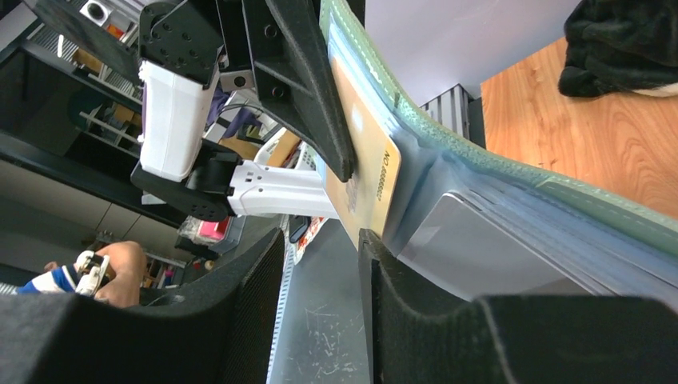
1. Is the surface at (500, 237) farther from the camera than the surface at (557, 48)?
nope
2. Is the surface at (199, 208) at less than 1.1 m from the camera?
yep
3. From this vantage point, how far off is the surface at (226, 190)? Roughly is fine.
0.44 m
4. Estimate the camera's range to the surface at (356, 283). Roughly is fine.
0.62 m
